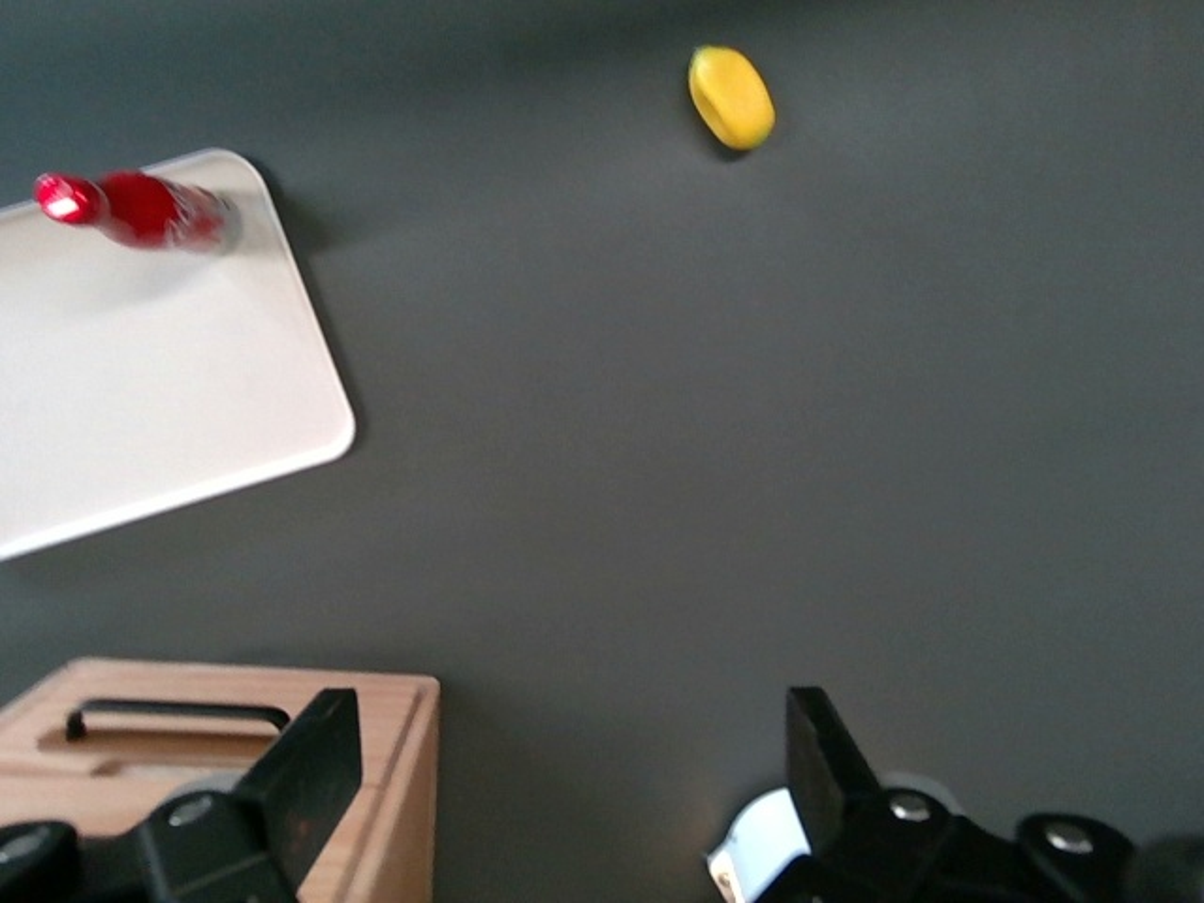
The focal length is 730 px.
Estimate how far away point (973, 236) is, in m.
0.64
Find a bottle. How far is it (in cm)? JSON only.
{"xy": [136, 207], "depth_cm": 44.3}
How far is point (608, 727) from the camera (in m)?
0.72
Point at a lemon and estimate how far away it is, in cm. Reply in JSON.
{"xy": [730, 96], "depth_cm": 56.4}
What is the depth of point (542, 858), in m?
0.75
